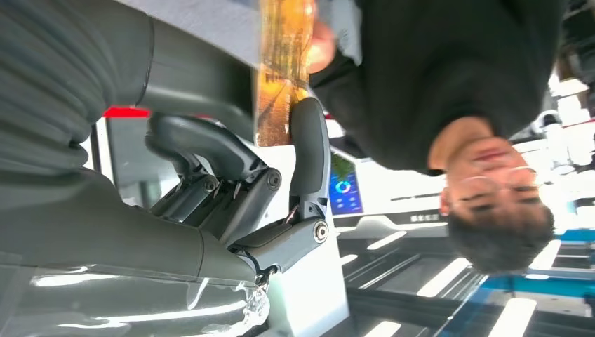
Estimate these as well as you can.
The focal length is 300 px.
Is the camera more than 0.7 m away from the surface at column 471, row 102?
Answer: no
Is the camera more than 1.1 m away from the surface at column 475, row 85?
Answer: no
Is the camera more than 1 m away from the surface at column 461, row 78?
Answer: no
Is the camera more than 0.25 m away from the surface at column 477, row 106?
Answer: yes
